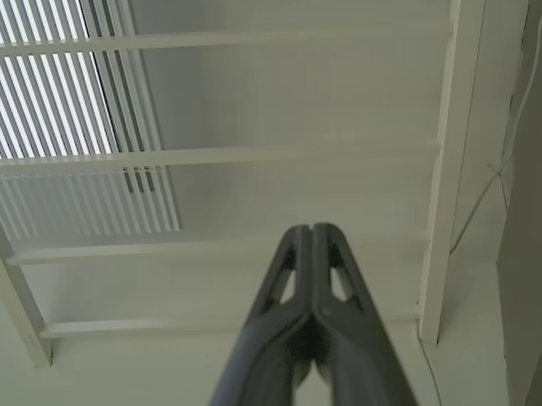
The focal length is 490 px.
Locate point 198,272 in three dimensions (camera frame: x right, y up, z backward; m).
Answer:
(-0.158, -0.154, -1.098)

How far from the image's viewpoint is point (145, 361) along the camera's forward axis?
106.2 cm

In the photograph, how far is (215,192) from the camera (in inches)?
44.03

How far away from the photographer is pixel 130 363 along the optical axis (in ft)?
3.487

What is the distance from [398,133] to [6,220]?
2.772 ft

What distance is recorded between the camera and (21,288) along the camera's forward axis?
0.991m

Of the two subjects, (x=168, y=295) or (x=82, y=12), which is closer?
(x=82, y=12)

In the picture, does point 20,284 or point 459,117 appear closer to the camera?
point 459,117

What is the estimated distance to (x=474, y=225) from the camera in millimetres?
1071

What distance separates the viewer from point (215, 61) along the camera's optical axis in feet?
3.219

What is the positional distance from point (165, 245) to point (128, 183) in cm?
15.0

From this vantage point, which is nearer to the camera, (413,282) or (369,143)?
(369,143)

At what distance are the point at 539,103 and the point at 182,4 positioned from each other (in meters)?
0.678

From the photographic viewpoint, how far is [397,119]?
103.1 cm

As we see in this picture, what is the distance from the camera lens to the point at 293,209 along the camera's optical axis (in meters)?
1.123

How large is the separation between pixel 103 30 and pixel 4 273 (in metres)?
0.499

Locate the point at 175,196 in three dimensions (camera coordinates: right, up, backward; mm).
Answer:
(-193, 13, -1015)

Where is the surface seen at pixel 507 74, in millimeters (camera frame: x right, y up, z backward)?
(479, 261, -953)

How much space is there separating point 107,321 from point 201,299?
0.677 ft

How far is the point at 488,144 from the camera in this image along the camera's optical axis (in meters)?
1.017

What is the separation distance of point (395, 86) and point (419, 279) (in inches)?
16.43
